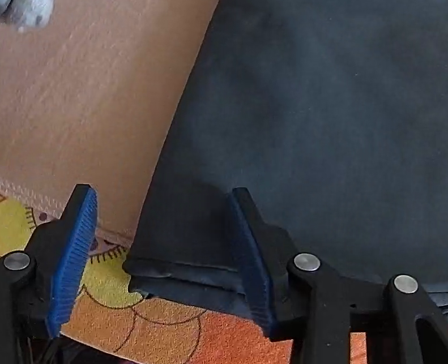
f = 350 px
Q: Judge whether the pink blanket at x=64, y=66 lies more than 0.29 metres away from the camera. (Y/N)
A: N
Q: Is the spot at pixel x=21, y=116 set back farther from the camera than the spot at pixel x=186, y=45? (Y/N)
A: N
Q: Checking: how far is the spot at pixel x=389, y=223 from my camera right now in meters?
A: Estimated at 0.146 metres.
